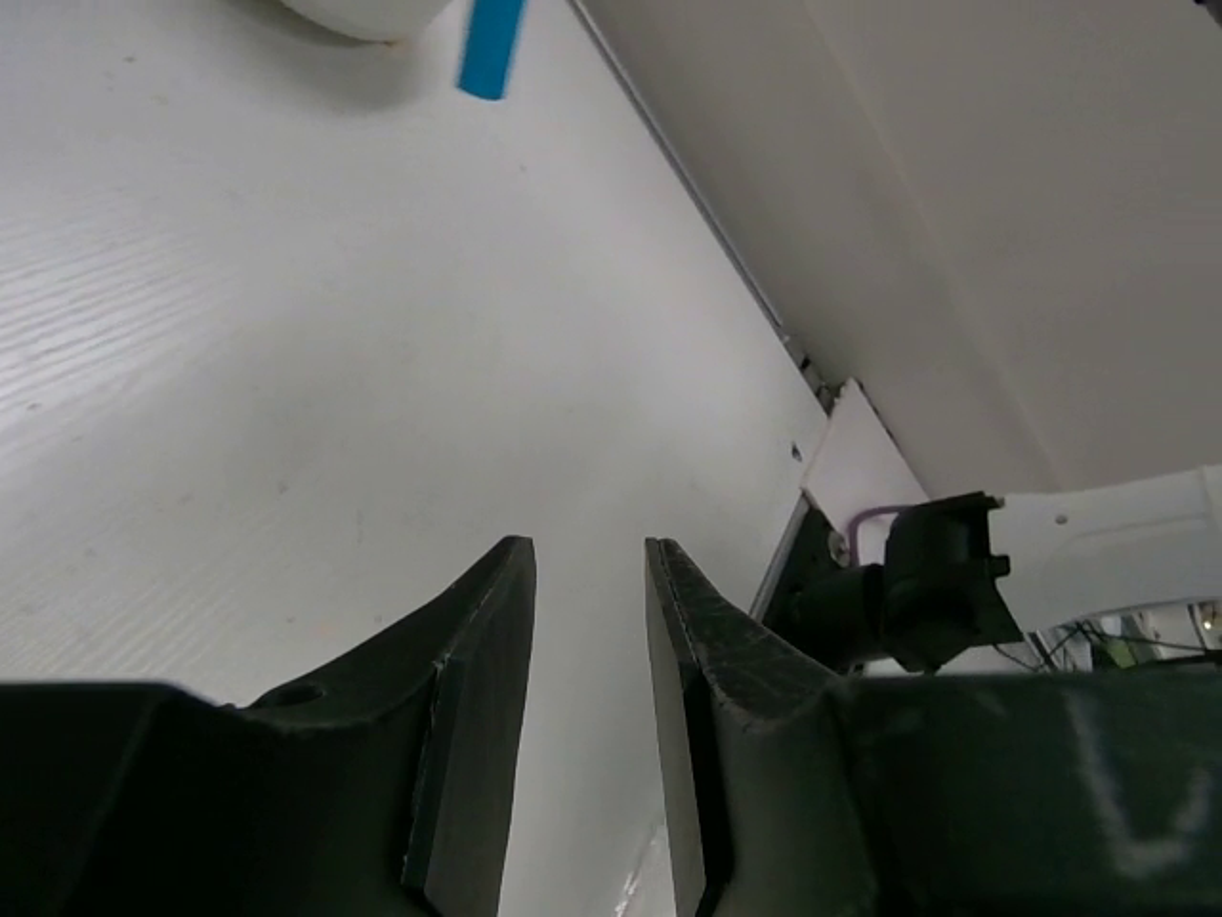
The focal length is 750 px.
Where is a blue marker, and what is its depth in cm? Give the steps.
Location: (499, 58)
Endpoints: (466, 41), (512, 51)
Apparent size = sqrt((512 - 466)^2 + (51 - 41)^2) = 47 px
Real size ≈ 1.1 cm
Depth = focal length * real size / apparent size = 750 * 1.1 / 47 = 17.6 cm
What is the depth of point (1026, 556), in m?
0.396
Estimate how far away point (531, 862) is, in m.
0.314
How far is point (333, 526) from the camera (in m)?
0.299
